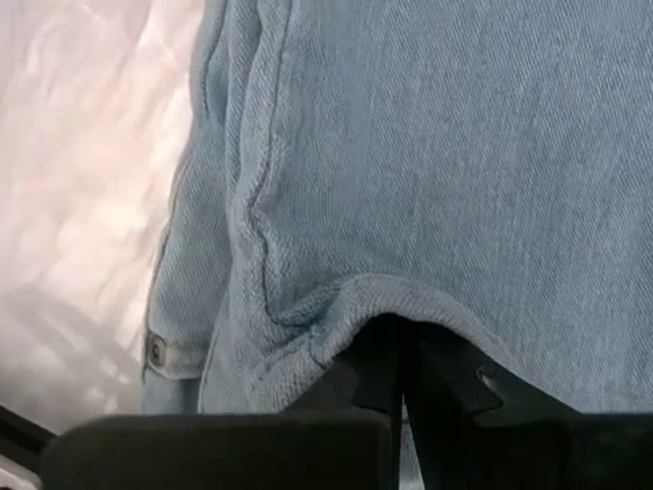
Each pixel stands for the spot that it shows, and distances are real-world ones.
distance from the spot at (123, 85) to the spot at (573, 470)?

16.3 cm.

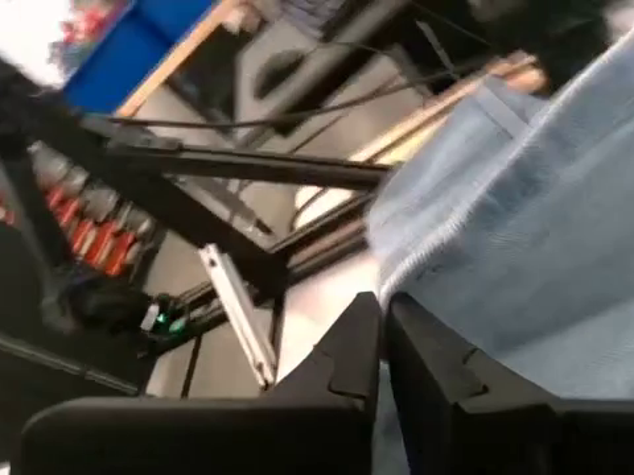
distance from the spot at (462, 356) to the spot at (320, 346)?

2.4 cm.

